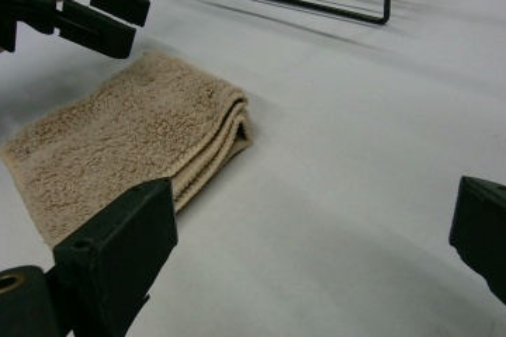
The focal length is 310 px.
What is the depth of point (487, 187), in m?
0.080
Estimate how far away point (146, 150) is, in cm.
17.3
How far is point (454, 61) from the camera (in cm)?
18.3
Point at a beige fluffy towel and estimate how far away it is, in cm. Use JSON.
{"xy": [158, 127], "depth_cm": 18.1}
